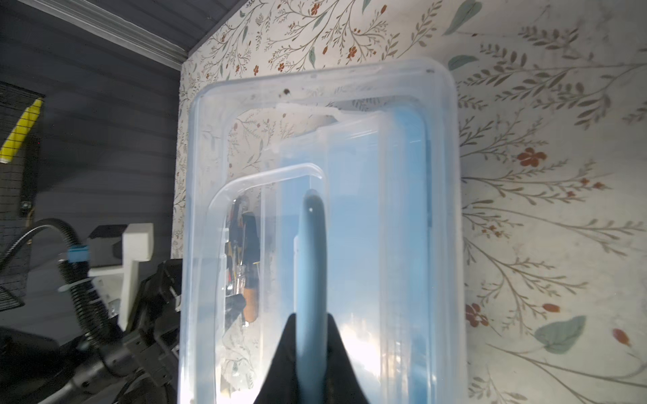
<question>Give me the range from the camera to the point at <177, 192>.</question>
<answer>66.1 cm.</answer>
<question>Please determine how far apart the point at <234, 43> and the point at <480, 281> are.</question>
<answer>It comes to 56.1 cm.</answer>
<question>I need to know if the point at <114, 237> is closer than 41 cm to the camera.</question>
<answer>Yes.</answer>
